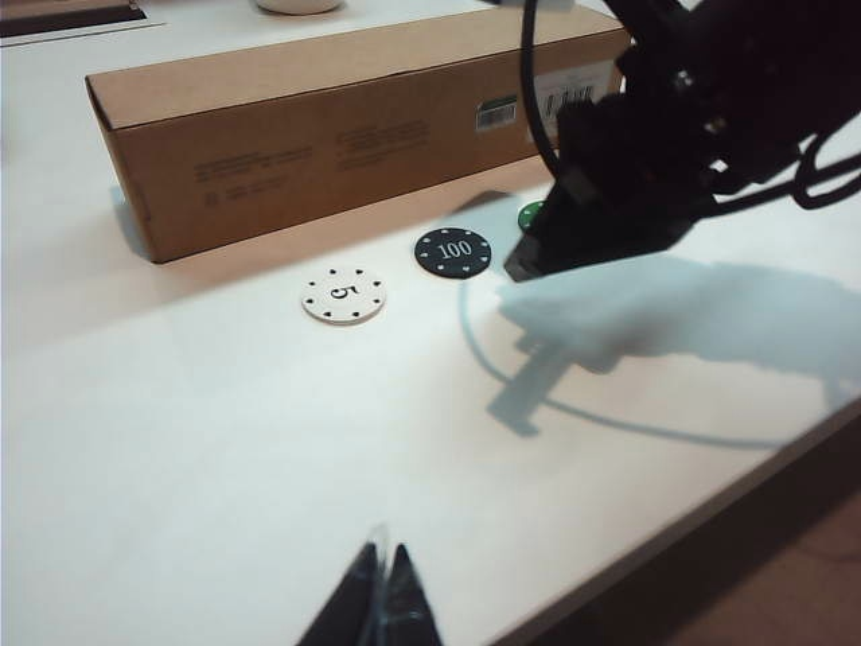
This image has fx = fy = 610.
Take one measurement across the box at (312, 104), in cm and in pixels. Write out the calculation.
Real size ≈ 8.8 cm
Edge pixels: (302, 41), (330, 212)
Size in pixels = √((330 − 302)² + (212 − 41)²) = 173 px
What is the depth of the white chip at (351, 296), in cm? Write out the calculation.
Real size ≈ 3.8 cm
Edge pixels: (302, 296), (385, 296)
Size in pixels = 385 − 302 = 83 px
Distance = focal length × real size ÷ size in pixels = 610 × 3.8 ÷ 83 = 27.9 cm
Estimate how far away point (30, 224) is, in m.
0.310
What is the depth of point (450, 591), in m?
0.186
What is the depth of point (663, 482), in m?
0.216
